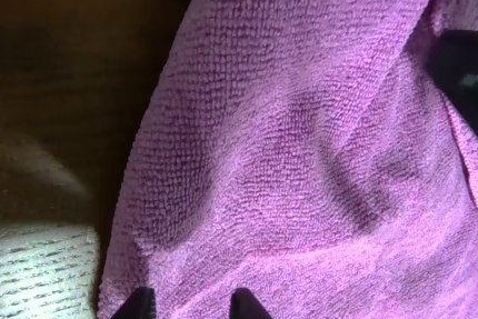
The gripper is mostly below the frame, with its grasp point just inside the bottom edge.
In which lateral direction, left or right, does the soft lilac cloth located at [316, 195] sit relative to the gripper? right
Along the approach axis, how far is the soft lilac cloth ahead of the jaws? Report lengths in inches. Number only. 1.7
